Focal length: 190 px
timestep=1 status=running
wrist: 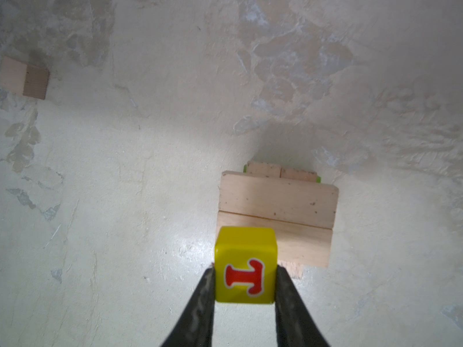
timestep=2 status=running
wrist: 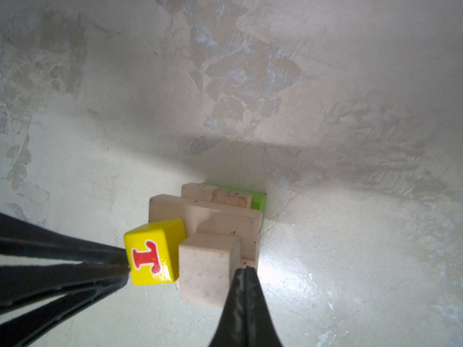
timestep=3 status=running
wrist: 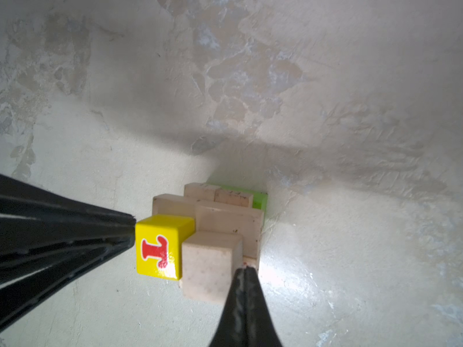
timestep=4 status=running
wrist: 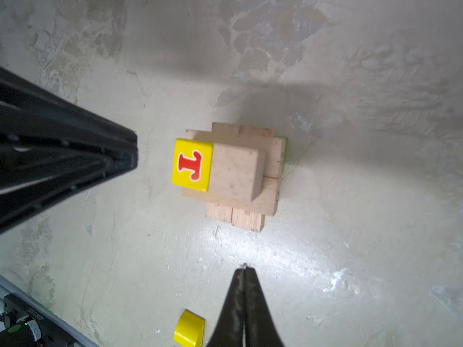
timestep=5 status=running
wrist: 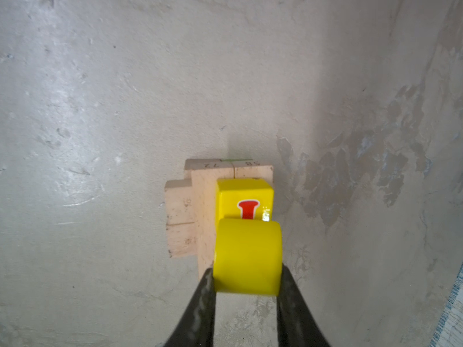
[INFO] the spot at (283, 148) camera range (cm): 18.0
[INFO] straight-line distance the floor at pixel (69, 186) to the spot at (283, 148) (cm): 17.5
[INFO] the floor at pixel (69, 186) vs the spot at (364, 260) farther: spot at (364, 260)
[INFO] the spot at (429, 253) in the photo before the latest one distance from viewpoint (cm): 14.2
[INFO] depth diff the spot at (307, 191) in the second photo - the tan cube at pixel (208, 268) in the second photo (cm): 5.4
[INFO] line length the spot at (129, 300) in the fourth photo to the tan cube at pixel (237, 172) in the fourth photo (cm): 27.8
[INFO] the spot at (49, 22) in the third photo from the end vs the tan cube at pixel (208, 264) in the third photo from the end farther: spot at (49, 22) in the third photo from the end
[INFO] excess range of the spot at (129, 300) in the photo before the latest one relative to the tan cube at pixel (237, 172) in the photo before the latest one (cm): 16.9
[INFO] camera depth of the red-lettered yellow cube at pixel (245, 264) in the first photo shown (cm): 8.9
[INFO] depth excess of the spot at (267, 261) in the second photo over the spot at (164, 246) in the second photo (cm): 6.2
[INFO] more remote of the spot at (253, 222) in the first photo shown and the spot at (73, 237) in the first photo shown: spot at (73, 237) in the first photo shown
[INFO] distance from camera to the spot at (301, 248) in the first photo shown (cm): 12.4
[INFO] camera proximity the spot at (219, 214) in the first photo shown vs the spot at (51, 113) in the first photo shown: spot at (219, 214) in the first photo shown
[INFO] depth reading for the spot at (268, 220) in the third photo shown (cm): 17.1
